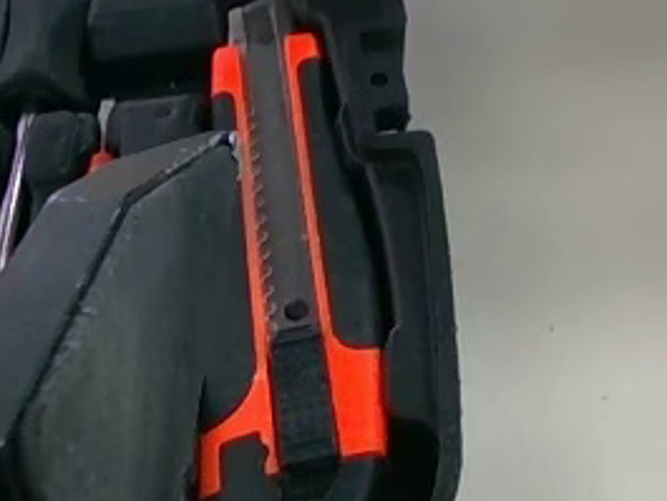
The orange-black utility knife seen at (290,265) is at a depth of 226 mm.
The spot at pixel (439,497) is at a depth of 186 mm.
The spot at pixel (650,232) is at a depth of 246 mm.
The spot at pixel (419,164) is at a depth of 227 mm.
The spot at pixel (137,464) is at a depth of 80 mm.
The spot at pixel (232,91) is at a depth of 257 mm.
